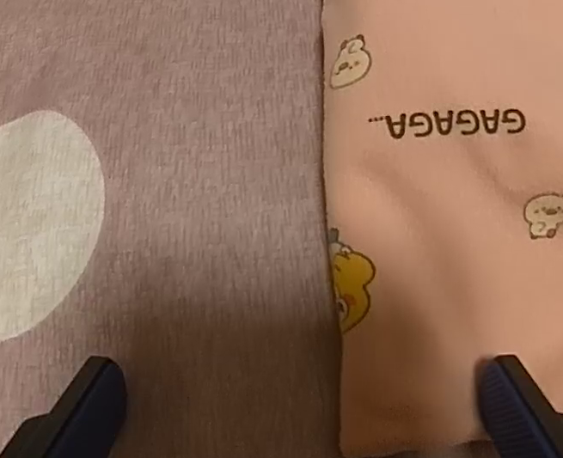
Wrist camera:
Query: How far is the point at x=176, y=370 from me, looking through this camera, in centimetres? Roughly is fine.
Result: Roughly 12 cm.
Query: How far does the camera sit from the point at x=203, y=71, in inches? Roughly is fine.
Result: Roughly 6 in.
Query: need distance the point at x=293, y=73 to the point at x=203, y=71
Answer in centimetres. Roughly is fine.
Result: Roughly 3 cm.
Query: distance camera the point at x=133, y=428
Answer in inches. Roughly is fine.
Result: Roughly 4 in.
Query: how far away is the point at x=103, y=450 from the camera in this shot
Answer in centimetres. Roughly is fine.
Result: Roughly 10 cm.
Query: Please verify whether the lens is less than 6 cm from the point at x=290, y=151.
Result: No.
